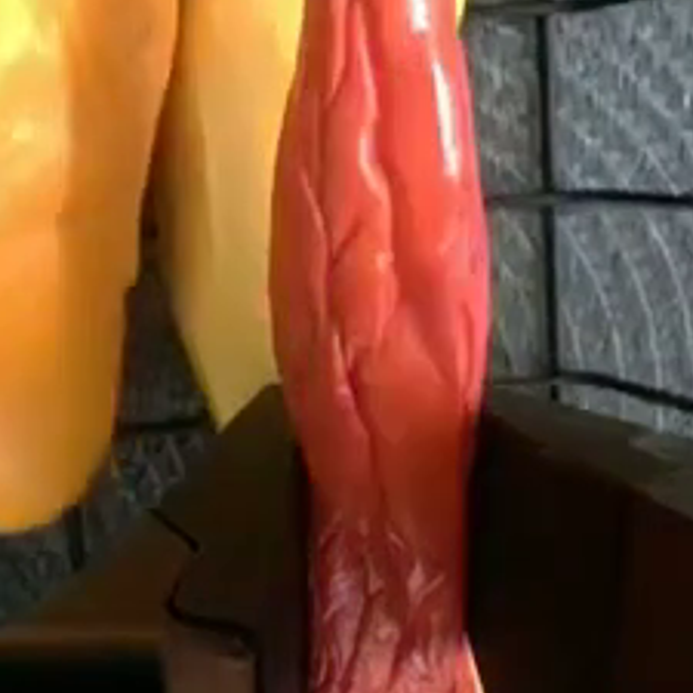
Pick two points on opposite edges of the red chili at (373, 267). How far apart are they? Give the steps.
Real size ~ 1.8 cm
Edge pixels: (272, 268), (484, 267)
Size in pixels = sqrt((484 - 272)**2 + (268 - 267)**2) = 212 px
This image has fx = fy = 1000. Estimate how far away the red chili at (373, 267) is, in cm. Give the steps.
Depth = focal length * real size / size in pixels = 1000 * 1.8 / 212 = 8.5 cm
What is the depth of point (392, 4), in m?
0.082
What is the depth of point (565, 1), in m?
0.151
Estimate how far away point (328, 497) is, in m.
0.086
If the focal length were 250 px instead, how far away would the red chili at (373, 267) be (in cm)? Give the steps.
Depth = focal length * real size / size in pixels = 250 * 1.8 / 212 = 2.1 cm
